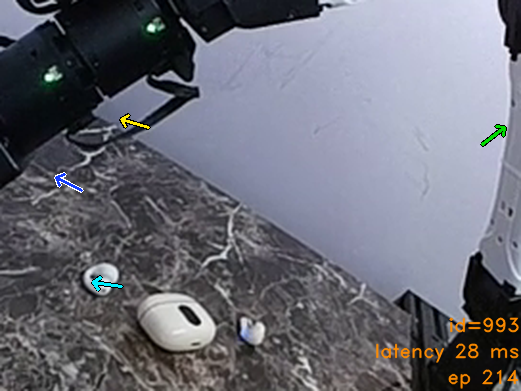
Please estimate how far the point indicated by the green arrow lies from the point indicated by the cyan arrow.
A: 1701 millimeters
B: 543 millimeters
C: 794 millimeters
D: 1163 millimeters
B
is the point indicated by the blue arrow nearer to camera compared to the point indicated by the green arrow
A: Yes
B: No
A
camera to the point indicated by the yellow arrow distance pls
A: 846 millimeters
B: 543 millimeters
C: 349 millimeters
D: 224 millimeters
A
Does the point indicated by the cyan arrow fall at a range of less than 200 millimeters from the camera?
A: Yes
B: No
B
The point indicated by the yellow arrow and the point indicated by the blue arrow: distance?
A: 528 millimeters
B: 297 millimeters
B
